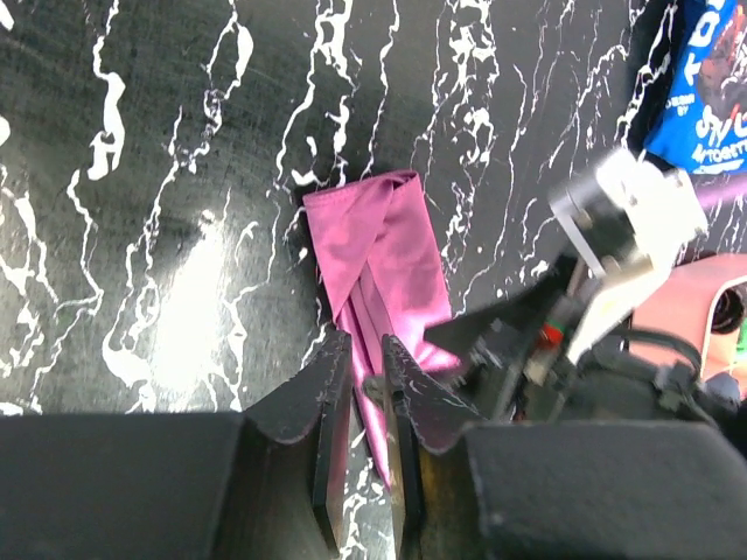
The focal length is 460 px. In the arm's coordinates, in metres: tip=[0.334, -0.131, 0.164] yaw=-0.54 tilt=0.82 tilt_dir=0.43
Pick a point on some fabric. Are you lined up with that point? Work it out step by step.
Fabric: at (371, 232)
Where the gripper would land if lowered vertically: (239, 267)
Offset right in the image ≈ 0.077 m
Offset up in the image ≈ 0.021 m
Image right, in the arm's axes = (cos(yaw), sin(yaw)) = (cos(-0.54), sin(-0.54)) = (0.858, -0.514)
Image up, in the arm's axes = (-sin(yaw), cos(yaw)) = (0.514, 0.858)
Move = offset right × image right + offset up × image up = 0.077 × (0.858, -0.514) + 0.021 × (0.514, 0.858) = (0.077, -0.022) m
Goal = tip + move = (0.334, -0.131) + (0.077, -0.022) = (0.411, -0.153) m
Length of the move = √(0.077² + (-0.022)²) = 0.080 m
Lined up (within 0.02 m)? 0.080 ≥ 0.02, so no
